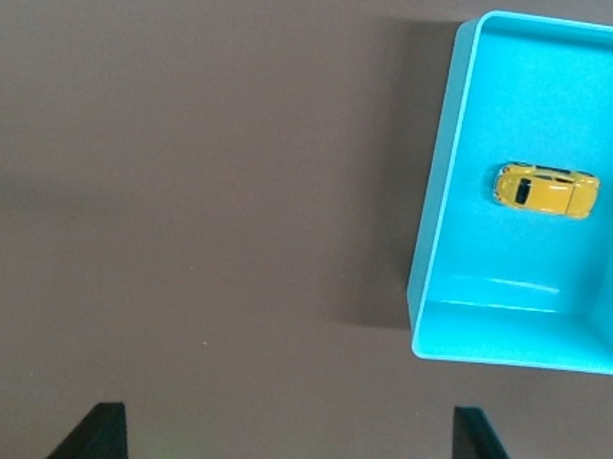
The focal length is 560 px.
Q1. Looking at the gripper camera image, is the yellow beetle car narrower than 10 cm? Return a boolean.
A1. True

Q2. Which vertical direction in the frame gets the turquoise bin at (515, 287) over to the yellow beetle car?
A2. up

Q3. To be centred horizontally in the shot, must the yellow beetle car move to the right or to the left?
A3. left

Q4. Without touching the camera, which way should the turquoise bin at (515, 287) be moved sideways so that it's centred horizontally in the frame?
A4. left

